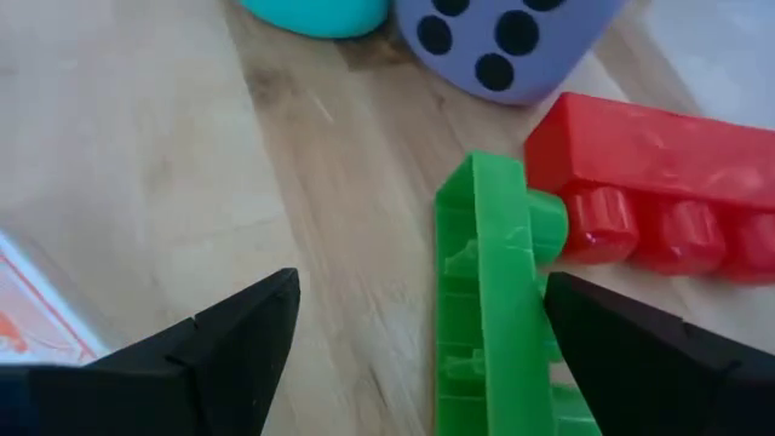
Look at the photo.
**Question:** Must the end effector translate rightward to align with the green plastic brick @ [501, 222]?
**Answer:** yep

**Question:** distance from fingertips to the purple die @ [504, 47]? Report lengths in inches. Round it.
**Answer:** around 4 inches

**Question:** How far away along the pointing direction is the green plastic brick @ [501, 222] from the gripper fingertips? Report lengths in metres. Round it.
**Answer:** around 0.01 metres

